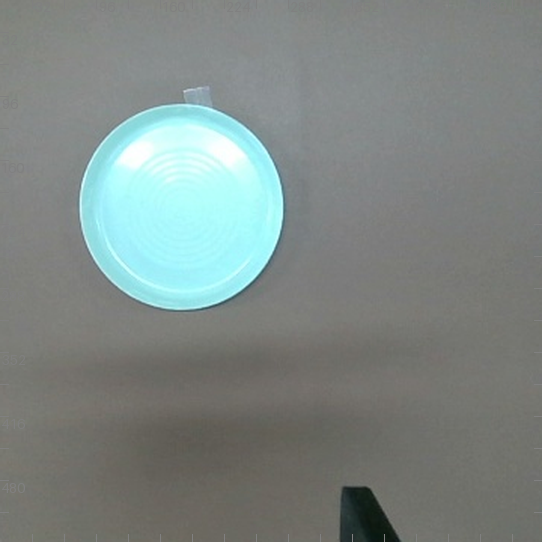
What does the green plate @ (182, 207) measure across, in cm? 18.8
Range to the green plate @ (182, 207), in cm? 53.5
